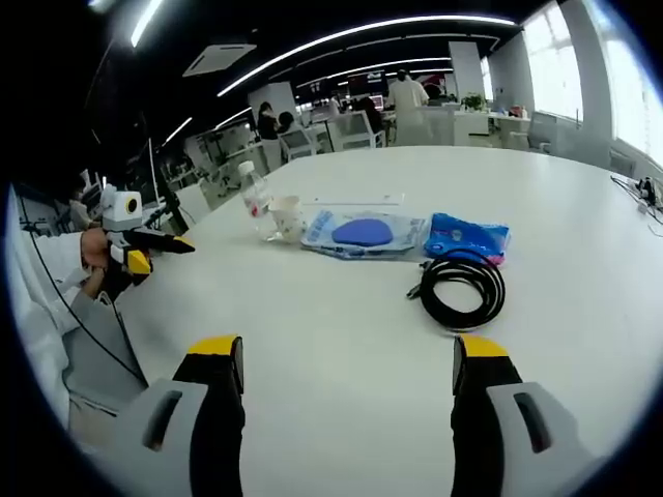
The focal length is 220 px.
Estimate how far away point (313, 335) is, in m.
0.25
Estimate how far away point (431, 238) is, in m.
0.33
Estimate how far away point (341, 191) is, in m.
0.61
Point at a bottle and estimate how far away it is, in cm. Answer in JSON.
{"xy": [256, 196], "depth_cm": 40.7}
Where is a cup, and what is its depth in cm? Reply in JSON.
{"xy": [291, 220], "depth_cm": 40.1}
